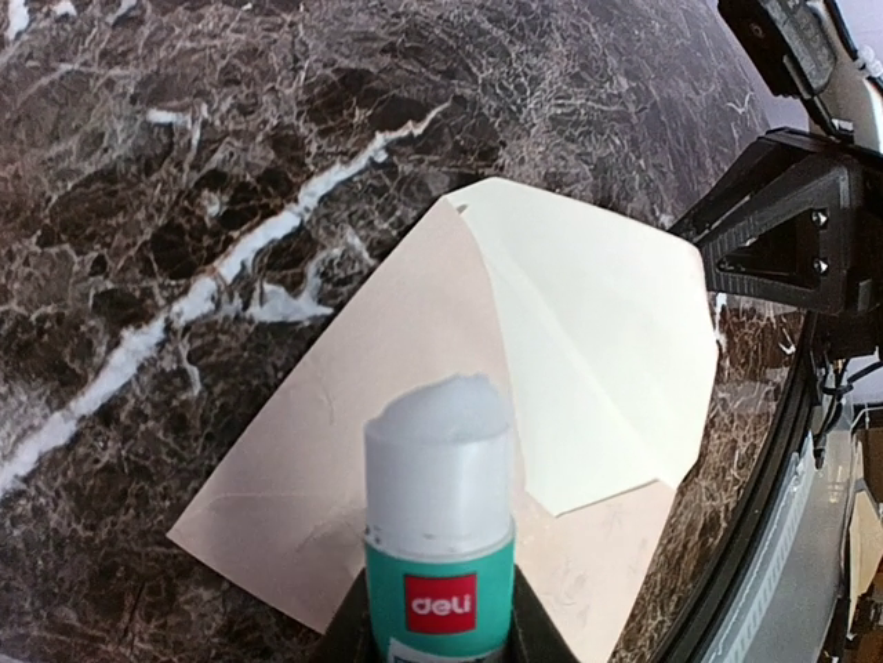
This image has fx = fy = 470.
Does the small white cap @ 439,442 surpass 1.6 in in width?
no
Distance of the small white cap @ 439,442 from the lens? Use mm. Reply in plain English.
The z-distance from the camera to the small white cap @ 439,442 is 58 mm.
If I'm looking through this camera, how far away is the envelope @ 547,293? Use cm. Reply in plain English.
The z-distance from the camera to the envelope @ 547,293 is 14 cm.
